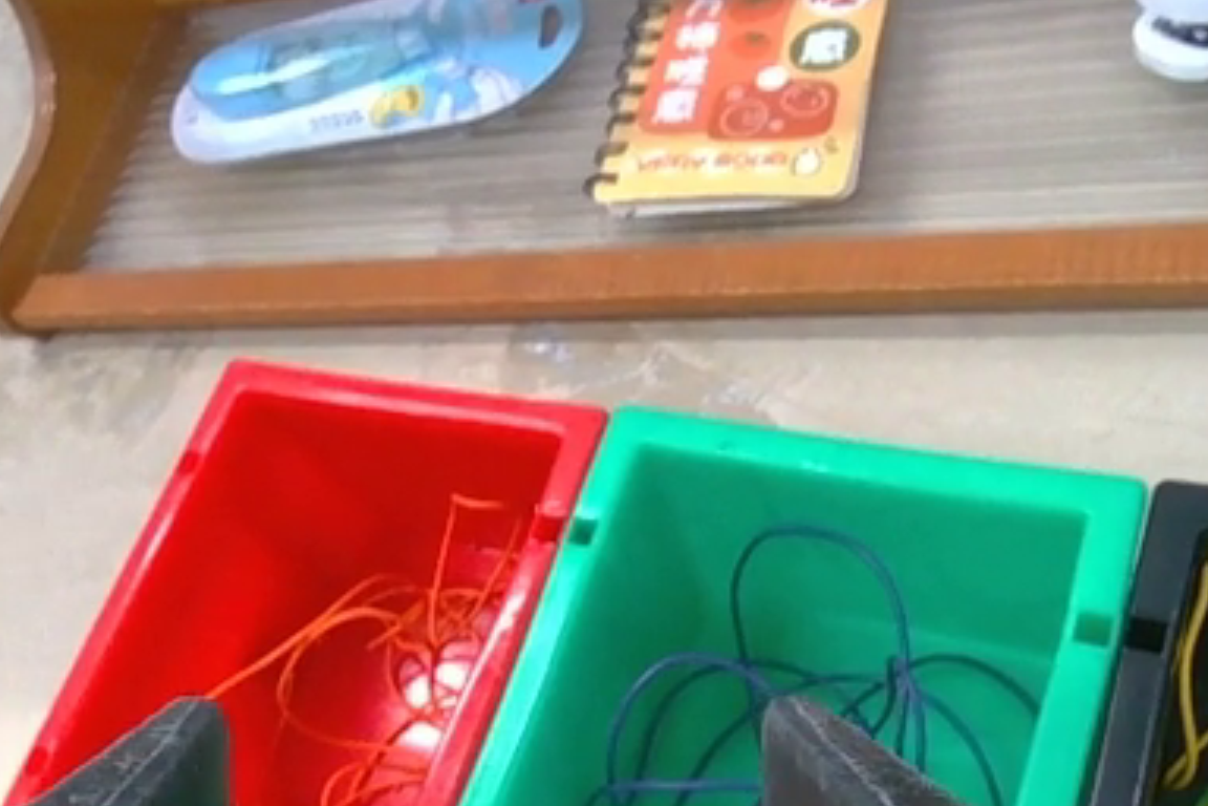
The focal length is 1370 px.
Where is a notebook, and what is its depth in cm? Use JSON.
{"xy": [753, 29], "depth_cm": 44.3}
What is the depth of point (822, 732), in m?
0.130
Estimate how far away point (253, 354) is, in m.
0.500
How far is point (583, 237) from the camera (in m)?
0.453
